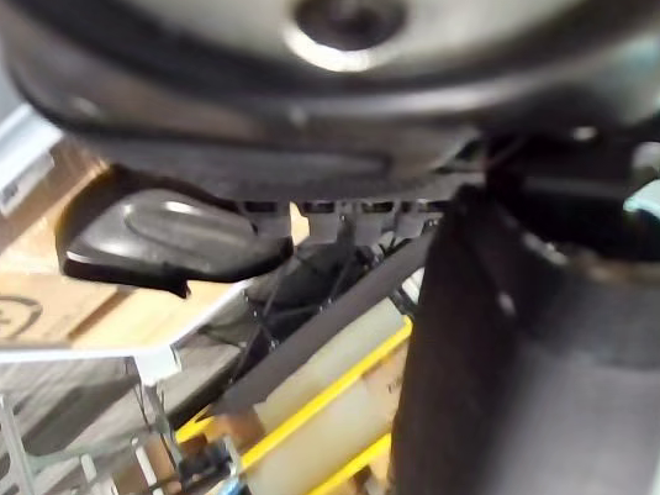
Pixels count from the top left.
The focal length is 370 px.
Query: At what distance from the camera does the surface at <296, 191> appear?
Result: 0.078 m
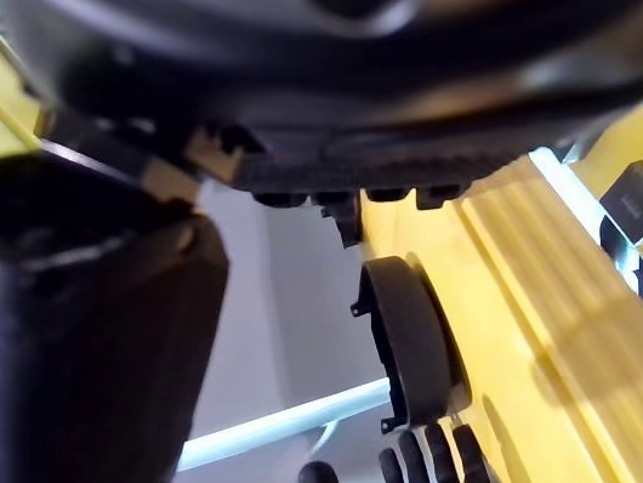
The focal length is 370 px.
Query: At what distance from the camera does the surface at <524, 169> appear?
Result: 0.182 m
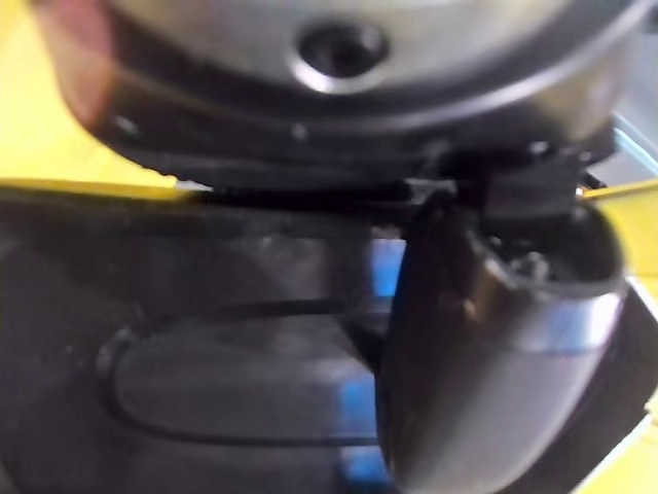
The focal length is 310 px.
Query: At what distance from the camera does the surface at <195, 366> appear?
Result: 0.092 m
